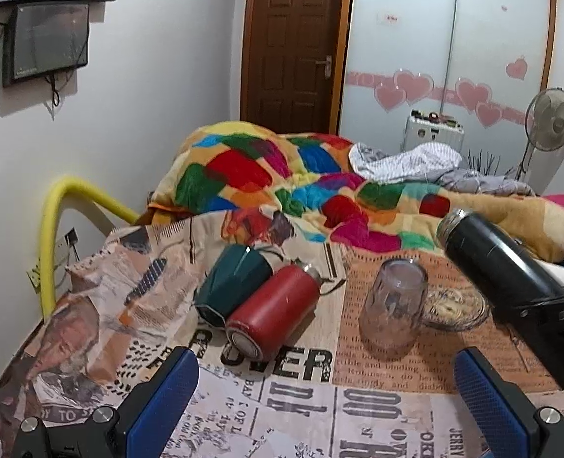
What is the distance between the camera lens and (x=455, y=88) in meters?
1.761

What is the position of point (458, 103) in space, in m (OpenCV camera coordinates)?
(1.207, -0.940, 1.802)

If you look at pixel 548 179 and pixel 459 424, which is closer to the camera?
pixel 459 424

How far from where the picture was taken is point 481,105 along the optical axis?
1745mm

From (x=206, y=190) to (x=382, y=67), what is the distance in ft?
5.721

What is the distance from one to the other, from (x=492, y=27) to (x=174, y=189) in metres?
2.283

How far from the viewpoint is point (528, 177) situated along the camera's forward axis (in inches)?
69.31

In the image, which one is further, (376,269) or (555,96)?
(555,96)

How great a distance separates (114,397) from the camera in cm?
33.1

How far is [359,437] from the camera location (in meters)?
0.226

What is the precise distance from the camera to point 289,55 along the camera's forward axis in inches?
98.27

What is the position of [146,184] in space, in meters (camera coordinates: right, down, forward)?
(-0.825, -0.285, 1.729)

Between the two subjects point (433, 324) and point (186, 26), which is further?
point (186, 26)

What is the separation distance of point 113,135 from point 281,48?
182.2 cm

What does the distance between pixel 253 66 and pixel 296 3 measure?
28.82 inches

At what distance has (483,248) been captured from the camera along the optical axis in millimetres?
236

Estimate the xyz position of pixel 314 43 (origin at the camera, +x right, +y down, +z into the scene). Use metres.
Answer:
(0.230, -1.681, 2.384)

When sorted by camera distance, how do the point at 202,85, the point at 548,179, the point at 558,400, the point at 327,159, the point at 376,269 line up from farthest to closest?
1. the point at 202,85
2. the point at 548,179
3. the point at 327,159
4. the point at 376,269
5. the point at 558,400

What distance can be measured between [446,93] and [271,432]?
2261 mm

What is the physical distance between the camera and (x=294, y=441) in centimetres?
22.8

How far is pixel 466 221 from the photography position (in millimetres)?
262

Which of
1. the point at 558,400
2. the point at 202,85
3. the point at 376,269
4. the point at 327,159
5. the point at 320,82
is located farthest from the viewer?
the point at 320,82

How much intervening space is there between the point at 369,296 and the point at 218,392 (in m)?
0.193
